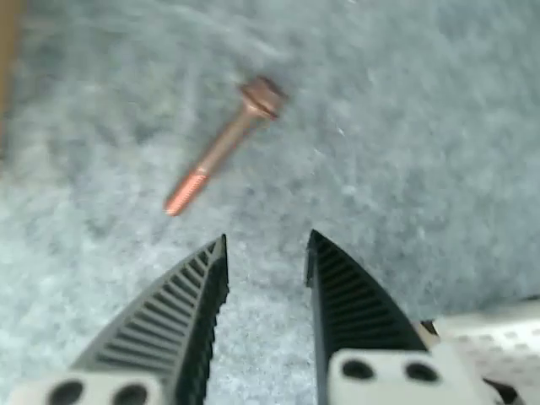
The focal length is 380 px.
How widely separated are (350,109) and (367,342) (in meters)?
0.102

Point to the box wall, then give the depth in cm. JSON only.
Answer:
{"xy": [7, 51], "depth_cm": 16.3}

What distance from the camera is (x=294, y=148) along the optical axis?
6.45 inches

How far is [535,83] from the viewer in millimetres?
152

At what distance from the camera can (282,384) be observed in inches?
8.08

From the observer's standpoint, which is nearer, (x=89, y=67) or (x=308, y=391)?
(x=89, y=67)

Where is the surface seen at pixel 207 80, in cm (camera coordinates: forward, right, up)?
(16.0, -2.5, 5.2)

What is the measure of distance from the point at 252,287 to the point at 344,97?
0.099 meters

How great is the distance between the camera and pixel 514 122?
0.158m

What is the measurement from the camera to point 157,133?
170mm

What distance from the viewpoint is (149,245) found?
18.8cm

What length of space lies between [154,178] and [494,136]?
15.0 cm

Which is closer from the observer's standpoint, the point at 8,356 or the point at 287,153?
the point at 287,153

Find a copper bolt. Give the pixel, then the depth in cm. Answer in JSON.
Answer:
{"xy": [224, 143], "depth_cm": 16.7}

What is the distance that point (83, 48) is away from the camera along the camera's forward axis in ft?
0.536

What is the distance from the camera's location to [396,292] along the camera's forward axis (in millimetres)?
188

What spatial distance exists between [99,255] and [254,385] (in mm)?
108

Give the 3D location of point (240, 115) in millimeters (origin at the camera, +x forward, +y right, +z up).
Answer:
(163, -12, 38)
